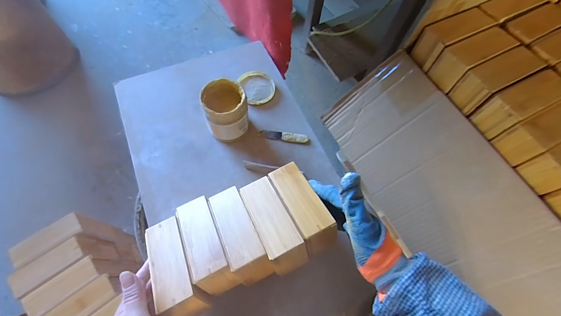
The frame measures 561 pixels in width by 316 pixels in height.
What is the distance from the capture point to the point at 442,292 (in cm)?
29.0

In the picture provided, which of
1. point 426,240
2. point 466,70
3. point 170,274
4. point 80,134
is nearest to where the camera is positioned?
point 170,274

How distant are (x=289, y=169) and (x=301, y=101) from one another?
677 millimetres

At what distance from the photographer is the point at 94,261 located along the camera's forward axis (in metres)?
0.53

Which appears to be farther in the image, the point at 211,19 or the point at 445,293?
the point at 211,19

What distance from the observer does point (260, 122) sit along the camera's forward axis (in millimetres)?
571

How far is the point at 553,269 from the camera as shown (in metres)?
0.38

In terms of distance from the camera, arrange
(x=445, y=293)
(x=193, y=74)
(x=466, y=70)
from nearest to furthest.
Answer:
1. (x=445, y=293)
2. (x=466, y=70)
3. (x=193, y=74)

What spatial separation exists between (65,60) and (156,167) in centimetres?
94.2

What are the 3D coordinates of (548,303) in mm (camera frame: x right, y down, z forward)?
(384, 209, 386)

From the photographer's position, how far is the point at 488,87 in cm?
40.5

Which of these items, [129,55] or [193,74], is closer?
[193,74]

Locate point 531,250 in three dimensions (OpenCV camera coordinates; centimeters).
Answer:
(36.9, 13.6, 39.4)

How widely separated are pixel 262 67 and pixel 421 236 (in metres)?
0.49

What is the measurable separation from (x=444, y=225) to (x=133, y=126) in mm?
622

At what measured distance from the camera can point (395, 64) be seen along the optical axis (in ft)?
1.64

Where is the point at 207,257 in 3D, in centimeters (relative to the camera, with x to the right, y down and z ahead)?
(-9.8, 13.3, 35.8)

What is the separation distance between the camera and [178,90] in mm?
605

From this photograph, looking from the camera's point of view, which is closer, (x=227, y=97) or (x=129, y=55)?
(x=227, y=97)

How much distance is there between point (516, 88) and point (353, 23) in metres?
0.73

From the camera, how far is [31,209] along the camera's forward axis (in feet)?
2.93

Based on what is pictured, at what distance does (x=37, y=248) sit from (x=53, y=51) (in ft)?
2.91

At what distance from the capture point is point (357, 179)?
311 mm
